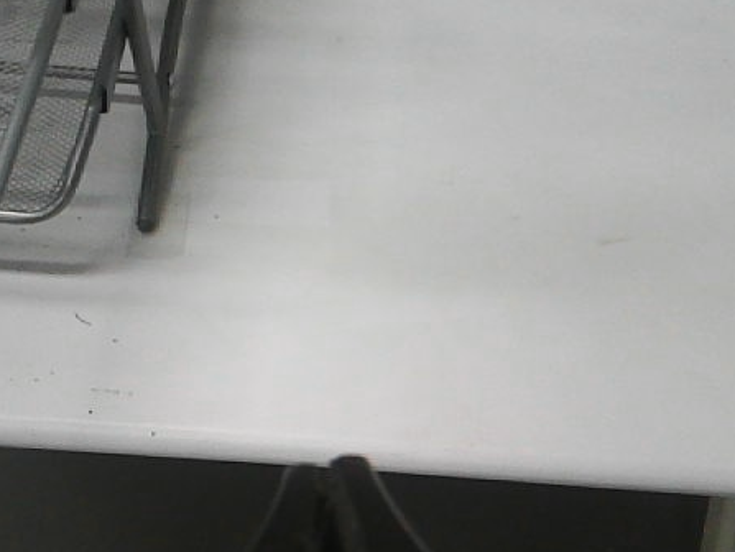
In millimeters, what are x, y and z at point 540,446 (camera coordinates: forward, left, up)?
(374, -79, -78)

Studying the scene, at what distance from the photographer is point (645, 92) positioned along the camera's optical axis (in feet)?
1.588

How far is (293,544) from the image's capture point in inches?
3.41

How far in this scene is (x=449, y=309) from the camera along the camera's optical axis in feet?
1.337

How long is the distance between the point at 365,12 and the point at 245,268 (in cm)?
19.5

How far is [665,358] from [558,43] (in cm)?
20.8

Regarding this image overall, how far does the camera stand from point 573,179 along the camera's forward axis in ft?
1.479

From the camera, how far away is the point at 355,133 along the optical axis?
461 mm

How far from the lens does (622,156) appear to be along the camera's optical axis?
460mm

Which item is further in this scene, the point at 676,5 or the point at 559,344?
the point at 676,5

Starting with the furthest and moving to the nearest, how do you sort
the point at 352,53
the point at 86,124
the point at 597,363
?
the point at 352,53
the point at 597,363
the point at 86,124

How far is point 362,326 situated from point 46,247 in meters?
0.170

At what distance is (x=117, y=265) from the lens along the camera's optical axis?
41.2 cm

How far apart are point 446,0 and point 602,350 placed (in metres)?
0.247

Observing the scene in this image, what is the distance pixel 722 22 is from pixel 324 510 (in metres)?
0.507

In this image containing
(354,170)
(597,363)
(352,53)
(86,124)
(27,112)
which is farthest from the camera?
(352,53)

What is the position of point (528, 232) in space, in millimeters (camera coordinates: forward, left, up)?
(432, -84, 23)

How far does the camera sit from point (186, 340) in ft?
1.287

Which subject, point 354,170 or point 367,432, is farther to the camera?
point 354,170

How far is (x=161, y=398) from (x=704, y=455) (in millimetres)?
251

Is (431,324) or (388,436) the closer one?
(388,436)

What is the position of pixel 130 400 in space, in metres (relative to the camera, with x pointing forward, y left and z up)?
(0.376, 0.112, -0.059)

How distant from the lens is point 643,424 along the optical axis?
382 mm
